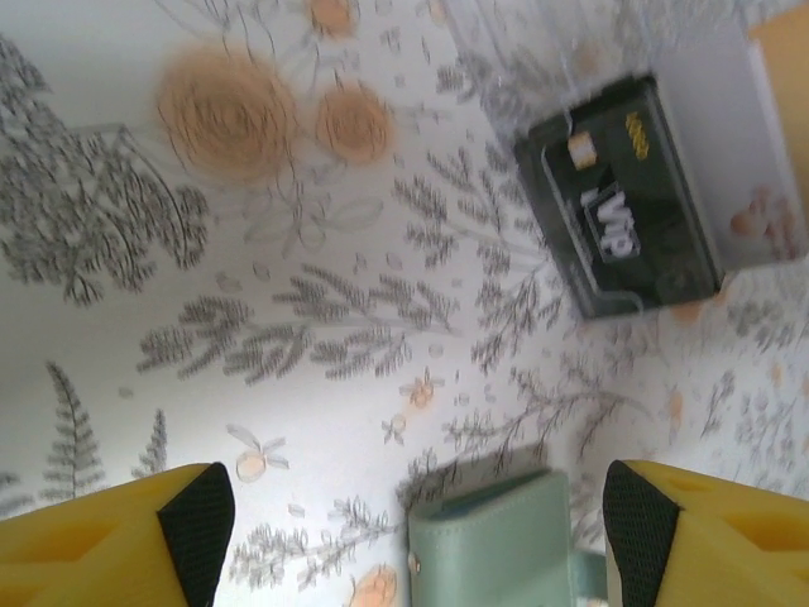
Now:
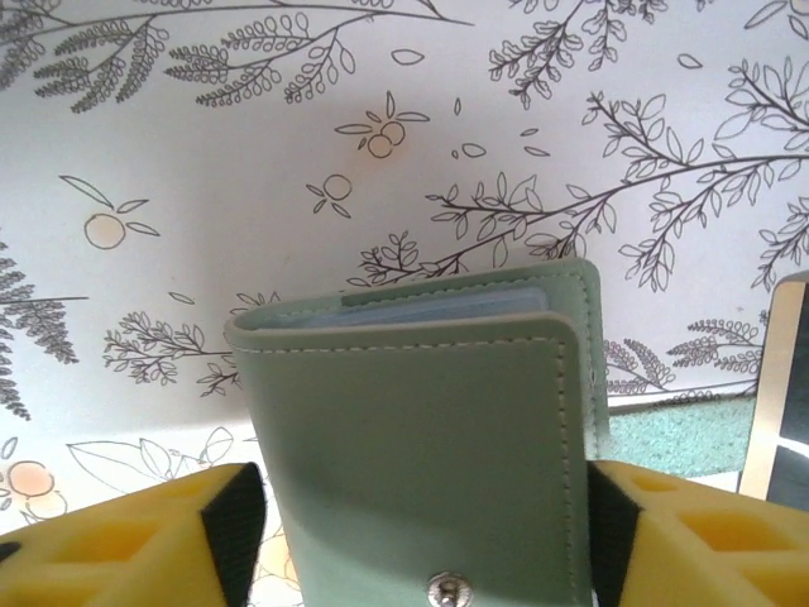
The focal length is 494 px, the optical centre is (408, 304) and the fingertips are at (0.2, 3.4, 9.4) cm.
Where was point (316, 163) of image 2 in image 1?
[388, 411]
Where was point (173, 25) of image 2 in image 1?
[318, 332]
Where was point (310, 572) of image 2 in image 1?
out of view
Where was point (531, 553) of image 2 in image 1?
out of view
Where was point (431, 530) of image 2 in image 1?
out of view
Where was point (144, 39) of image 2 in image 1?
[300, 339]
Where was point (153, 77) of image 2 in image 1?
[302, 362]
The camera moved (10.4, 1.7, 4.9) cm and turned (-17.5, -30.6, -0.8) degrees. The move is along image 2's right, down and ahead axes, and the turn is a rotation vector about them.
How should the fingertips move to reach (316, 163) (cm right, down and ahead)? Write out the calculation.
Same point in image 1: (388, 411)
Lens distortion: small
With the camera's turn undone = (388, 411) rotated by (17.5, 30.6, 0.8) degrees = (673, 260)
Disparity in x = 673 - 316 = 357 px
Pixels from centre = 673 - 408 = 265 px
Depth = (focal length × move right - pixels from centre × move ahead) / disparity = (494 × 10.4 - 265 × 4.9) / 357 = (5137.6 - 1298.5) / 357 = 3839.1 / 357 = 10.8 cm
Right of the camera = (x - centre x) × depth / focal length = (316 - 408) × 10.8 / 494 = -2.0 cm
Down from the camera = (y - centre y) × depth / focal length = (163 - 304) × 10.8 / 494 = -3.1 cm
From the fingertips = (right, down, depth) - fingertips = (-2.0, -3.1, 10.8) - (0.2, 3.4, 9.4) = (-2.2, -6.5, 1.4) cm
Between the fingers? no
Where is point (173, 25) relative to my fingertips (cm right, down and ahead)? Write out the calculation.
Same point in image 1: (318, 332)
Lens distortion: small
With the camera's turn undone = (318, 332) rotated by (17.5, 30.6, 0.8) degrees = (595, 173)
Disparity in x = 595 - 173 = 422 px
Pixels from centre = 595 - 408 = 187 px
Depth = (focal length × move right - pixels from centre × move ahead) / disparity = (494 × 10.4 - 187 × 4.9) / 422 = (5137.6 - 916.3) / 422 = 4221.3 / 422 = 10.0 cm
Right of the camera = (x - centre x) × depth / focal length = (173 - 408) × 10.0 / 494 = -4.8 cm
Down from the camera = (y - centre y) × depth / focal length = (25 - 304) × 10.0 / 494 = -5.6 cm
From the fingertips = (right, down, depth) - fingertips = (-4.8, -5.6, 10.0) - (0.2, 3.4, 9.4) = (-5.0, -9.0, 0.6) cm
Between the fingers? no
